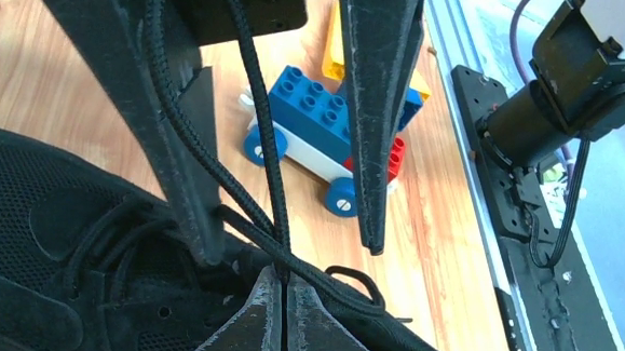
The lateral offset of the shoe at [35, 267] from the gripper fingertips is 8 cm left.
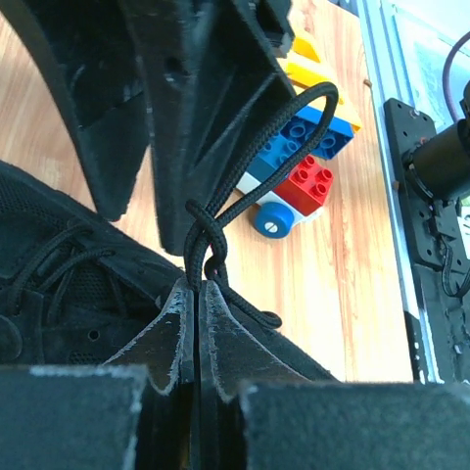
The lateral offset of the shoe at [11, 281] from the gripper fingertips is 7 cm left.
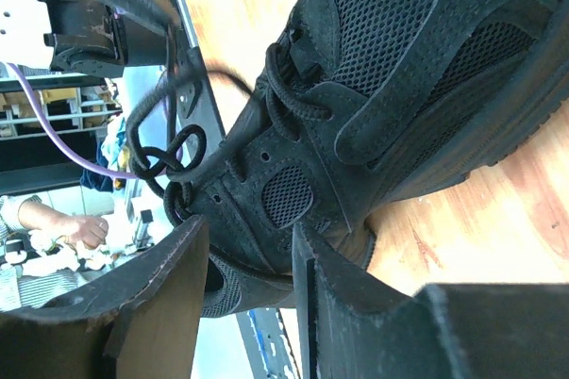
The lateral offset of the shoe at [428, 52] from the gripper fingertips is 5 cm right.
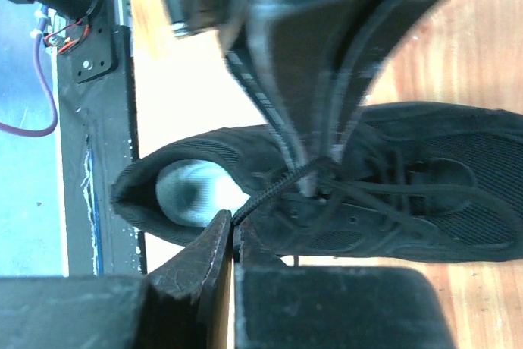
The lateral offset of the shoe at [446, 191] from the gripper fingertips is 10 cm right.
